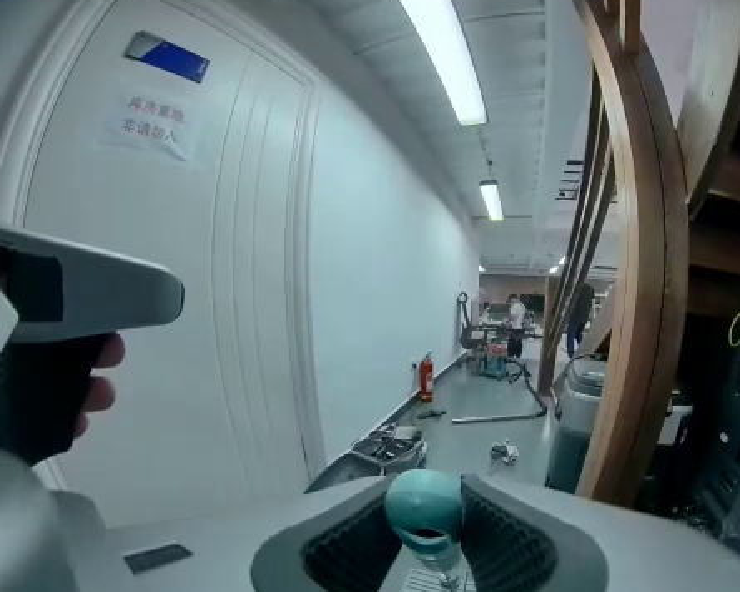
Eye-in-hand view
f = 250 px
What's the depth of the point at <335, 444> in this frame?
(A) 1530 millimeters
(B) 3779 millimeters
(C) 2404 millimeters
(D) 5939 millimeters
A
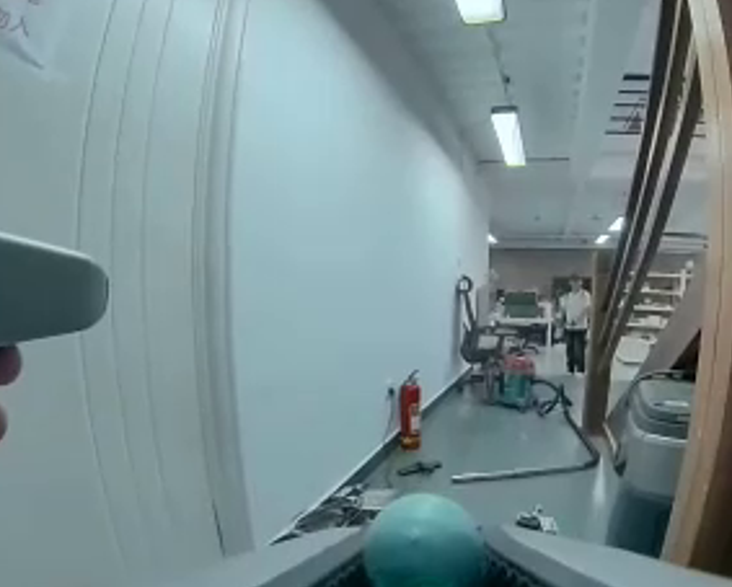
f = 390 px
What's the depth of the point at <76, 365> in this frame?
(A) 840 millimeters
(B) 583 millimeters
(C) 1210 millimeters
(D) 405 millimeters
A
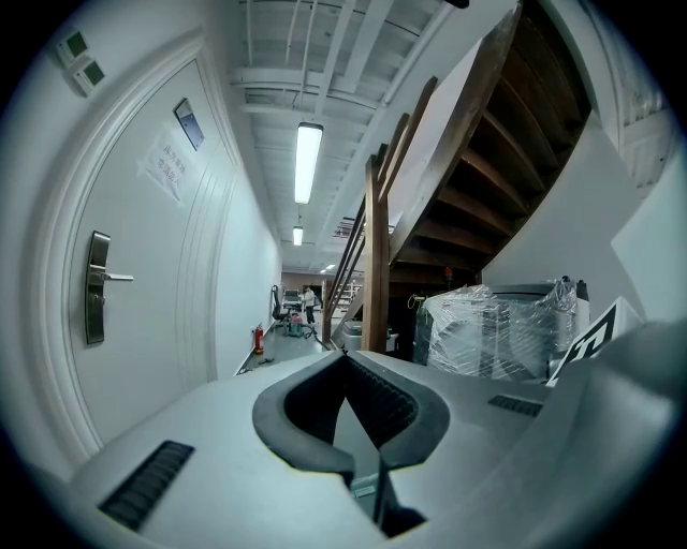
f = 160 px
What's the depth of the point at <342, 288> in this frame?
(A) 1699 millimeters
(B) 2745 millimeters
B
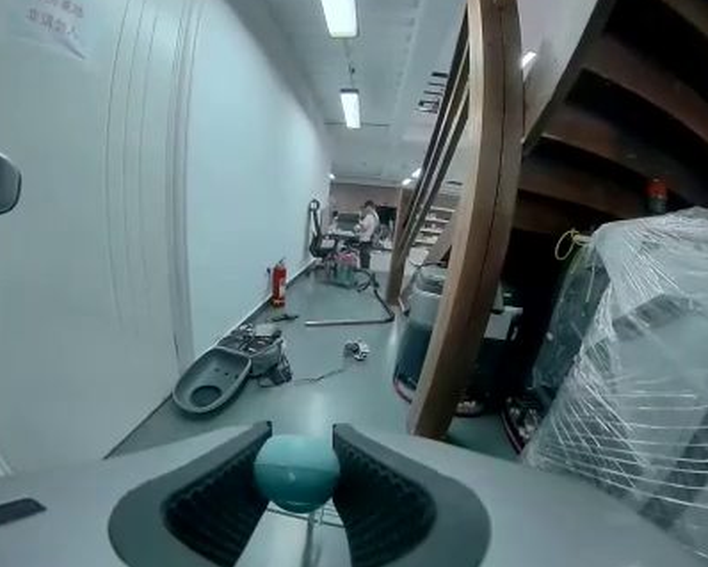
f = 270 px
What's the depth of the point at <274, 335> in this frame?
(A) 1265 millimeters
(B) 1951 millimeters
B
